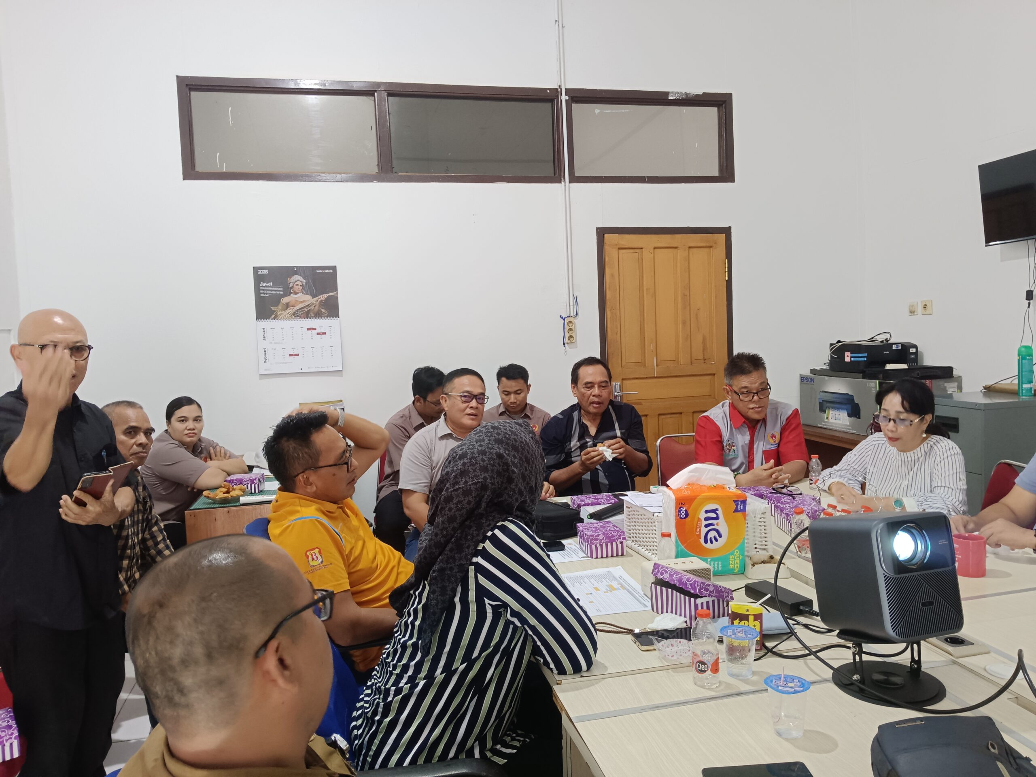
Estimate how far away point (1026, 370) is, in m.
3.45
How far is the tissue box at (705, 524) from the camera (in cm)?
194.5
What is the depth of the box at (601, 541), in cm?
226.6
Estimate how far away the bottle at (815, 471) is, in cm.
283.2
